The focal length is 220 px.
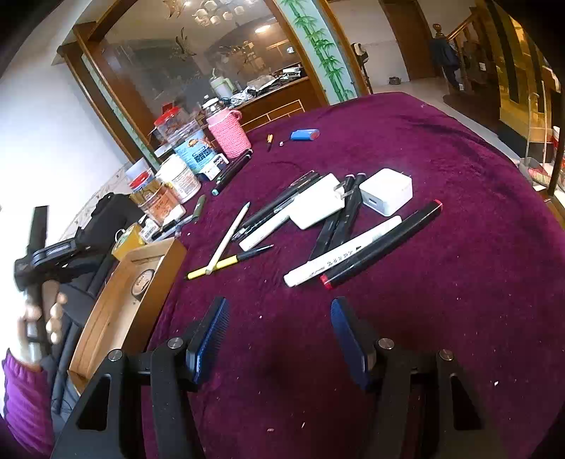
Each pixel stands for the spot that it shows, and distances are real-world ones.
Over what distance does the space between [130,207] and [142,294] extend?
139.2 cm

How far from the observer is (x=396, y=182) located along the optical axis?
8.03 inches

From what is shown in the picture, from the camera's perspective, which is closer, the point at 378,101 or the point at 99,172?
the point at 378,101

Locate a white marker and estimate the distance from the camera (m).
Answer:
(343, 252), 0.182 m

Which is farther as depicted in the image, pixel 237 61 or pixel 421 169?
pixel 237 61

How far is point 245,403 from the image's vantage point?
0.463 feet

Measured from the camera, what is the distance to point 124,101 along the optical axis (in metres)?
1.022

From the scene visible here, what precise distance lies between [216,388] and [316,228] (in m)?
0.199

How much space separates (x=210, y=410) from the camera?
145 mm

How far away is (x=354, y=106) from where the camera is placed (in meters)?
0.496

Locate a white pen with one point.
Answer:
(228, 236)

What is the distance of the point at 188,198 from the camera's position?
50.8 cm

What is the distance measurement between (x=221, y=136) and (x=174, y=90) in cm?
117.8

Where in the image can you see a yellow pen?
[226,262]

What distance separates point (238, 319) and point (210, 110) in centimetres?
52.8

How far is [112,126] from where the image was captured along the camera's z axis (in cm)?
115.9

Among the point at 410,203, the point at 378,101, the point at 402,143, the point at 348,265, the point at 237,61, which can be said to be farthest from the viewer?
the point at 237,61

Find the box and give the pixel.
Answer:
[131,292]

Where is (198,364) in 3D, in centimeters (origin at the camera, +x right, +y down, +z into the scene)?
(-2.9, 4.4, 6.6)

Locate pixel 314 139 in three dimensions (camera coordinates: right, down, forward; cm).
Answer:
(7.9, -22.8, 43.3)

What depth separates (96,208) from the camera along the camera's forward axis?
116.0 cm
